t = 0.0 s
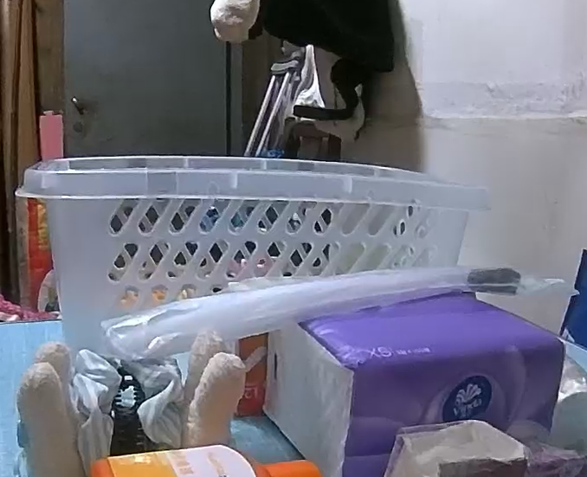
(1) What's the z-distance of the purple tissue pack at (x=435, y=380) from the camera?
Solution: 25.6 cm
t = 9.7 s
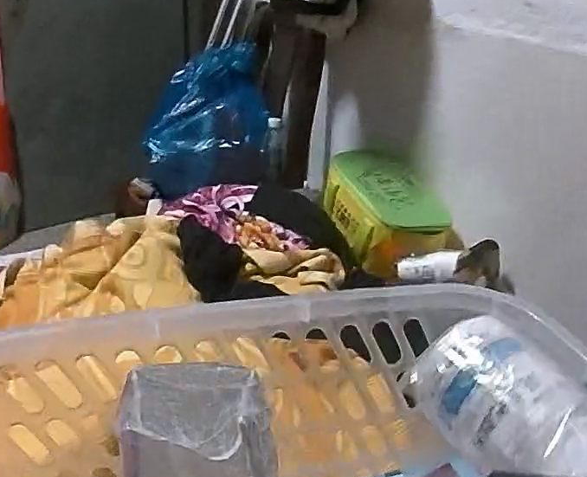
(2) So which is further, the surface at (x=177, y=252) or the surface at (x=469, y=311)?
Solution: the surface at (x=177, y=252)
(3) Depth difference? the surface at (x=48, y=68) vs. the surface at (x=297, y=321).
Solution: 201.9 cm
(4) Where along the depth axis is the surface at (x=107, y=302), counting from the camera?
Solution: 100.5 cm
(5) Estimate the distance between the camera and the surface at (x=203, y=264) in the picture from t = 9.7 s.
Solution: 108.1 cm
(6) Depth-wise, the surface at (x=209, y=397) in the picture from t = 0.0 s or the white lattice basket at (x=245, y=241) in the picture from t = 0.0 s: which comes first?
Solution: the surface at (x=209, y=397) in the picture from t = 0.0 s
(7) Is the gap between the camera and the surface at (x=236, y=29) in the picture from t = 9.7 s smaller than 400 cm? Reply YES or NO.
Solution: YES
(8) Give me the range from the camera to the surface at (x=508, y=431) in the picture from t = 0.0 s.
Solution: 27.7 cm
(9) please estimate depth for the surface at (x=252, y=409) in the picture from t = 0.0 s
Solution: 33.4 cm
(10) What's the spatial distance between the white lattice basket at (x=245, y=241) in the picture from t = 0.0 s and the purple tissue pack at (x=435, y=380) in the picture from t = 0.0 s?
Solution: 13.7 cm
